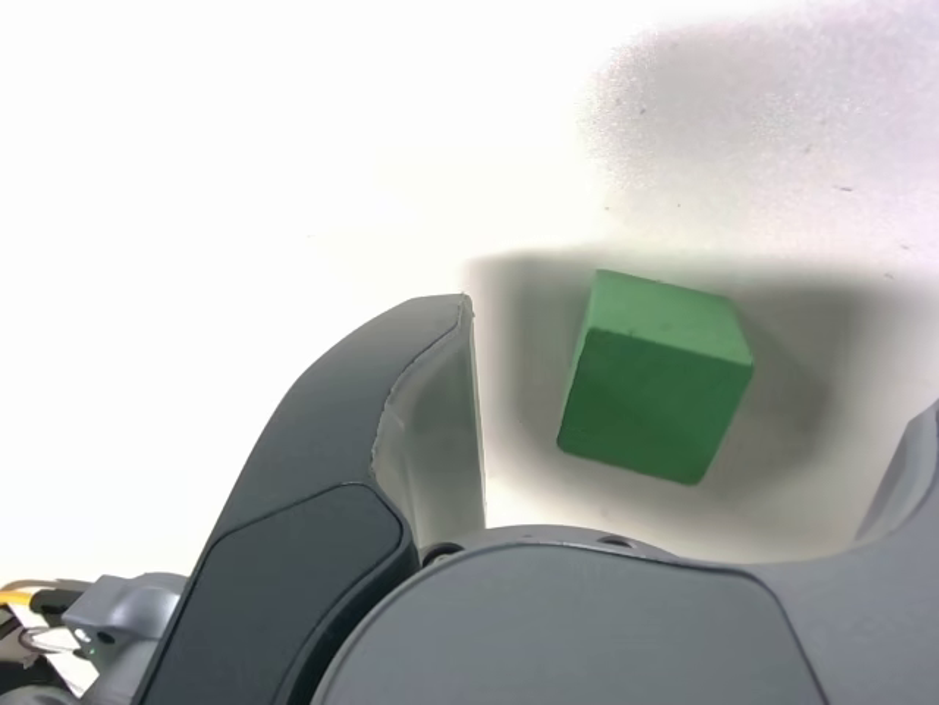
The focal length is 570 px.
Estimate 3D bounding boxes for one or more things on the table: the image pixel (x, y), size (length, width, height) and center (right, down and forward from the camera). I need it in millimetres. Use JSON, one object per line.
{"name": "green cube", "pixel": [660, 372], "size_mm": [40, 39, 41], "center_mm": [50, 4, 161]}

